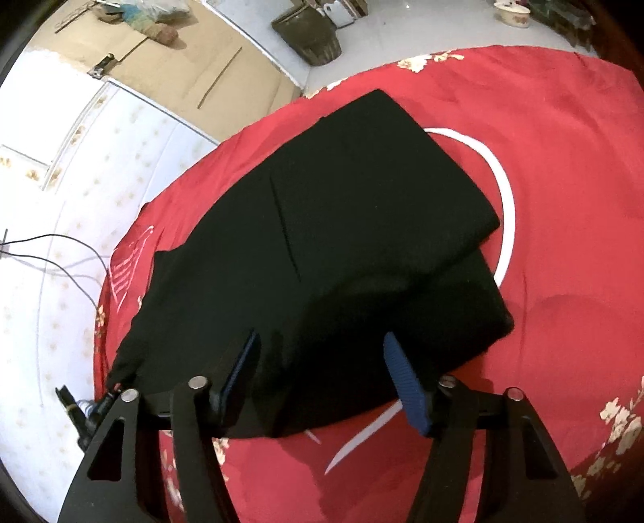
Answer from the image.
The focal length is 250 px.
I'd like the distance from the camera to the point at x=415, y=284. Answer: 10.6 cm
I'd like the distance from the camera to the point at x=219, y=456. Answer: 17.3 cm
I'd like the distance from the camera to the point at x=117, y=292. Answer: 45.3 cm
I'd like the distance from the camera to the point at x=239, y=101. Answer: 92.0 cm
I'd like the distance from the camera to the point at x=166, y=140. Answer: 64.3 cm
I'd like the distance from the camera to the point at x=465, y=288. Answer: 9.6 cm
